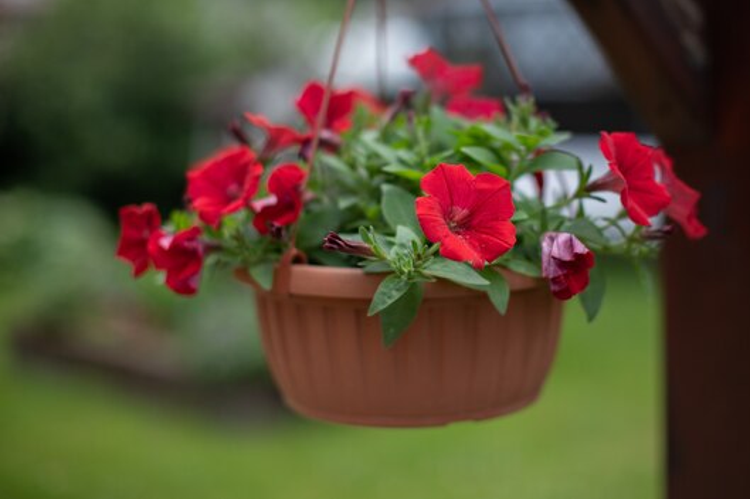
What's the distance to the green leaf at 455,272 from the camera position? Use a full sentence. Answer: From the lens, the green leaf at 455,272 is about 3.9 ft away.
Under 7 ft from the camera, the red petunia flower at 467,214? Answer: Yes
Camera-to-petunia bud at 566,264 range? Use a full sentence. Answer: The image puts the petunia bud at 566,264 at a depth of 4.1 ft.
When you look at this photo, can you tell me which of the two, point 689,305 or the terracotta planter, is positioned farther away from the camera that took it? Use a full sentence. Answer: Of the pair point 689,305 and the terracotta planter, the one farther out is point 689,305.
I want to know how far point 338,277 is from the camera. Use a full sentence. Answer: The scene depth at point 338,277 is 4.1 ft.
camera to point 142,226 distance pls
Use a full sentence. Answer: The z-distance from the camera to point 142,226 is 4.4 ft.
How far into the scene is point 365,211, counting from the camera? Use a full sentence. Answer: The camera is separated from point 365,211 by 4.4 ft.
